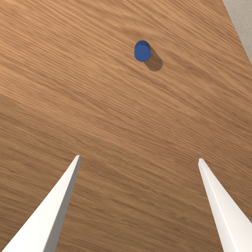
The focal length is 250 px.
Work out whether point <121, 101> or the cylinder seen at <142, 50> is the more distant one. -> Point <121, 101>
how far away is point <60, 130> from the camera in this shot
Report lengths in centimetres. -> 129.2 centimetres
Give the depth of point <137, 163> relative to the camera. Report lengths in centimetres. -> 138.1 centimetres
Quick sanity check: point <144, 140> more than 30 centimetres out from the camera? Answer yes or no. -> Yes
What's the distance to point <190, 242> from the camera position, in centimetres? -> 172.1 centimetres
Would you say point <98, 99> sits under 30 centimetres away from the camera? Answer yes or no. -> No
